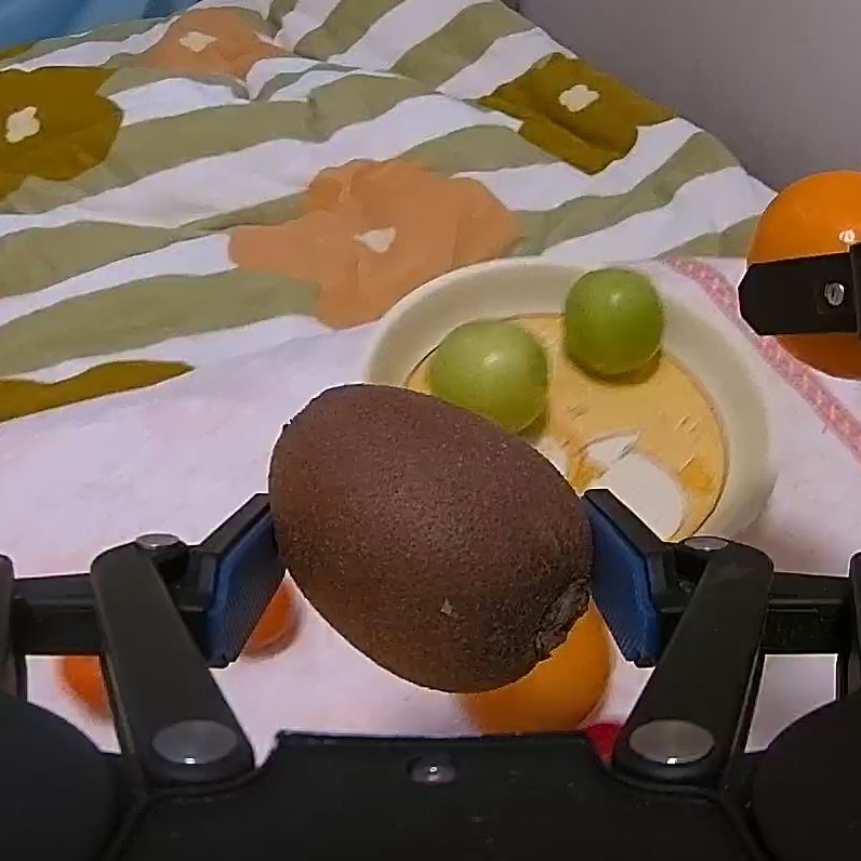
Which sits closer to the camera, the kiwi or the green apple at (x=492, y=369), in this frame?
Should be the kiwi.
Could you estimate how far the cream ceramic plate is from the camera? [cm] Roughly is fine.
Depth: 37 cm.
Please work out how wide the kiwi is. [cm] Roughly is fine.
Maybe 6 cm.
Could you tell me how far apart the green apple at (x=492, y=369) and the cream ceramic plate at (x=673, y=442) really are? [cm] Roughly is fine.
10 cm or so.
